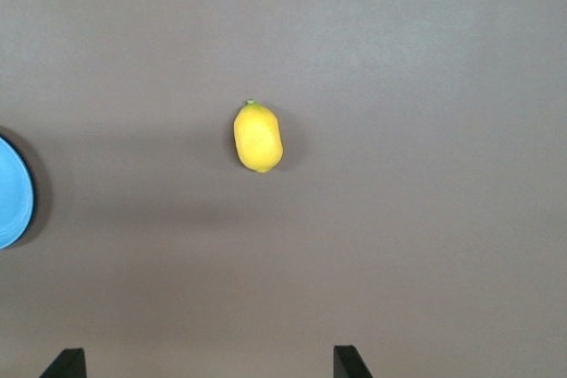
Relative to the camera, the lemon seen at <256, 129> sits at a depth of 50.7 cm.
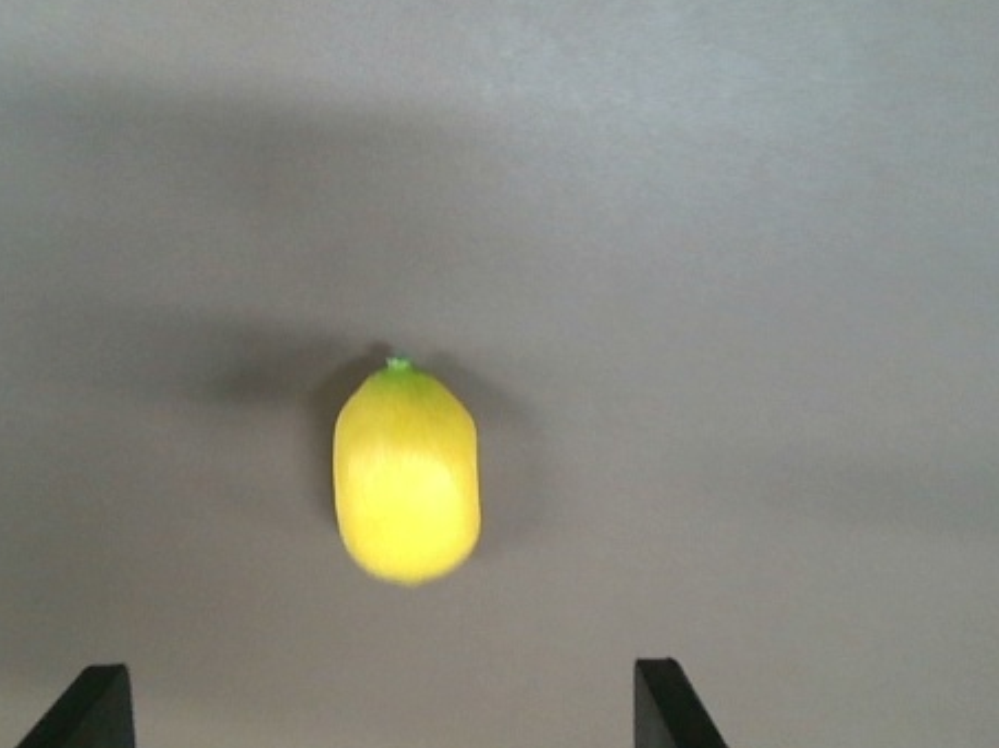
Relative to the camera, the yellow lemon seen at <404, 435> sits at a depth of 30.6 cm.
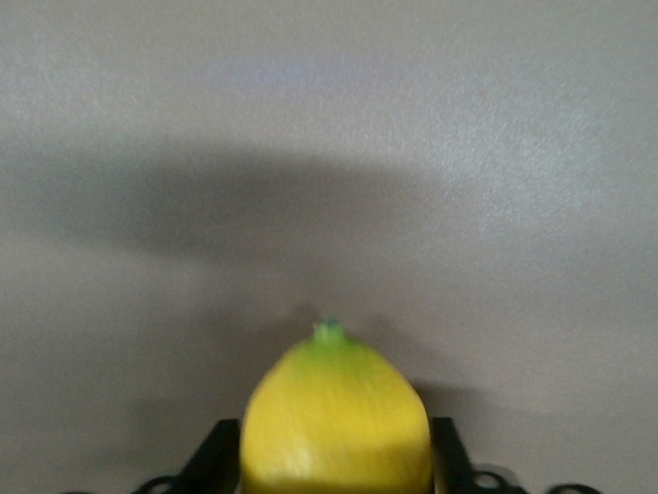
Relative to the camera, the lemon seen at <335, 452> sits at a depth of 11.2 cm.
